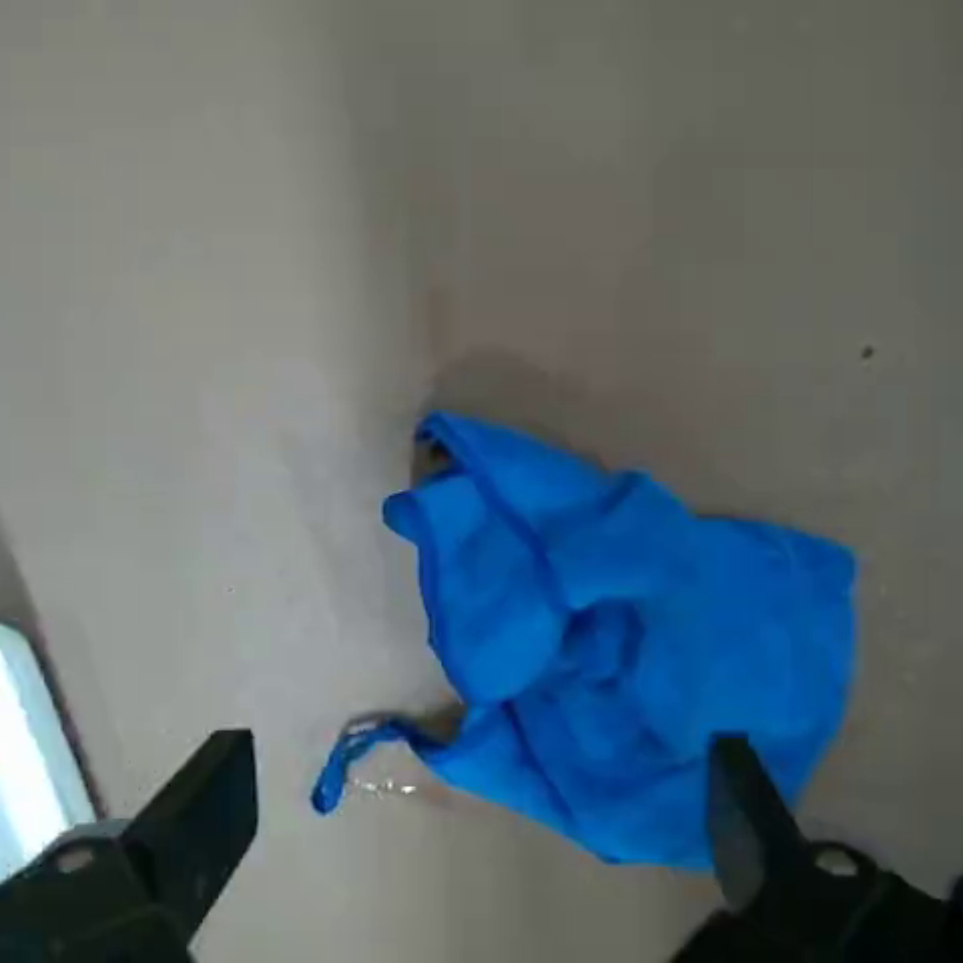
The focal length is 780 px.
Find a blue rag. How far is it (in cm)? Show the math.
Position in the image: (614, 626)
Endpoints: (558, 831), (646, 476)
Apparent span = sqrt((646 - 558)**2 + (831 - 476)**2) = 366 px
Physical span ~ 12.2 cm
Distance from the camera = focal length * physical span / apparent span = 780 * 12.2 / 366 = 26.0 cm
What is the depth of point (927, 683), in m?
0.271
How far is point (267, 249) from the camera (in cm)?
23.2
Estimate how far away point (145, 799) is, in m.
0.282
